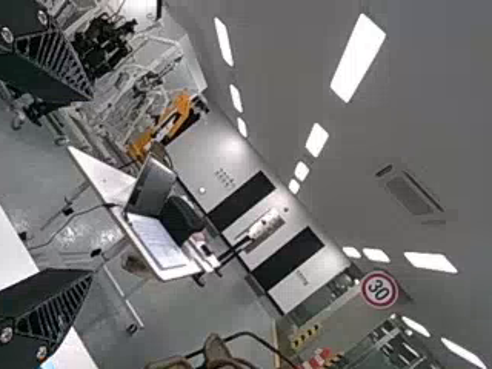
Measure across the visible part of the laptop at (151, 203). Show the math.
Physical size ≈ 37.2 cm
Edge pixels: (145, 162), (161, 267)
Size in the image = sqrt((161 - 145)^2 + (267 - 162)^2) = 106 px
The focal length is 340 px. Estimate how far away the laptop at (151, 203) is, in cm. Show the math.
Distance from the camera = focal length * physical size / size in the image = 340 * 37.2 / 106 = 119.3 cm
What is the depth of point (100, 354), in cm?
175.0
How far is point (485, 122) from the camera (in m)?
2.303
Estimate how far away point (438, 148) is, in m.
2.898
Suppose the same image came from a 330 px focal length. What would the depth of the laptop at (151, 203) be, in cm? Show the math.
Distance from the camera = focal length * physical size / size in the image = 330 * 37.2 / 106 = 115.8 cm
